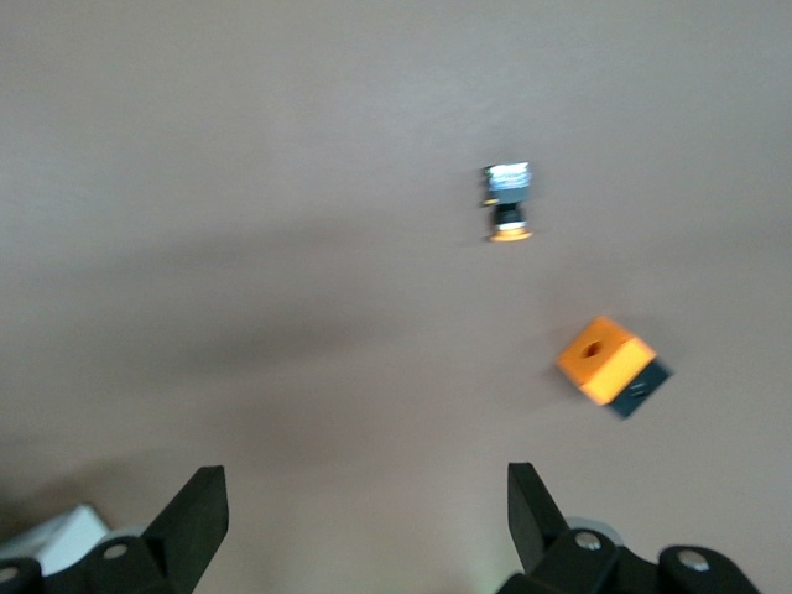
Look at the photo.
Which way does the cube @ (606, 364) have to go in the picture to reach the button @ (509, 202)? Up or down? Up
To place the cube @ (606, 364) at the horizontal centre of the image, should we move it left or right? Left
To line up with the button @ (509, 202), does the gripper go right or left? Right
